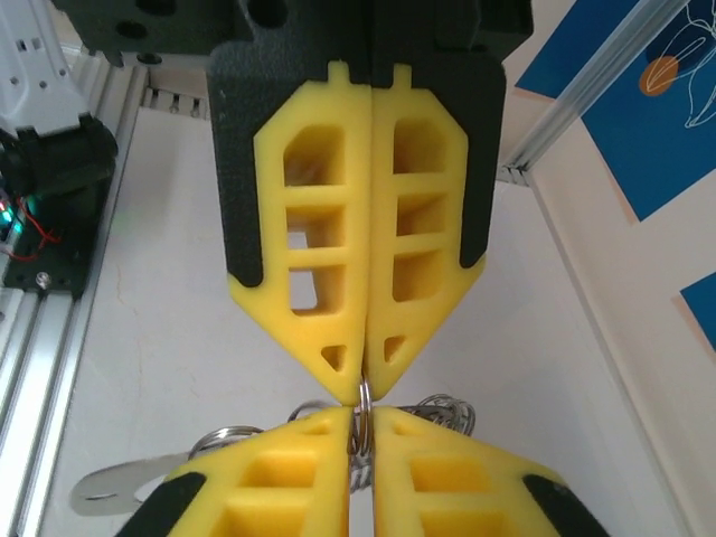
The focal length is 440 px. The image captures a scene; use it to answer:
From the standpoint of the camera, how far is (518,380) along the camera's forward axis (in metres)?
0.59

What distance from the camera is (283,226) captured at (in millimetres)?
74

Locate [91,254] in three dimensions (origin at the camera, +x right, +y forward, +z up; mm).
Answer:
(-287, 472, 15)

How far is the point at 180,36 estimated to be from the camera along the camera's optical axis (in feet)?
0.28

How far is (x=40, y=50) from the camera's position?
338 millimetres

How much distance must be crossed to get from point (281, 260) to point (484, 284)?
0.63 m

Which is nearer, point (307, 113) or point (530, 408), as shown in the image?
point (307, 113)

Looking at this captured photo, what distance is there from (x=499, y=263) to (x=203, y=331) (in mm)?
466

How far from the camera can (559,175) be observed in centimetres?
85.3

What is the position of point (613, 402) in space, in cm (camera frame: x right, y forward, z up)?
(37.6, 63.5, -19.5)

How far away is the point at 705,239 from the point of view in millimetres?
598

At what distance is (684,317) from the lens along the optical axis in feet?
2.01

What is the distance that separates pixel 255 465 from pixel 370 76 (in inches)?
2.54

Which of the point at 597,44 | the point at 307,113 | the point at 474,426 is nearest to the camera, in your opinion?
the point at 307,113

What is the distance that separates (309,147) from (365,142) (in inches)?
0.41

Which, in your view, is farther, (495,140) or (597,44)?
(597,44)

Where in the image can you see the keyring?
(364, 394)

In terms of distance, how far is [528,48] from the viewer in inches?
28.61
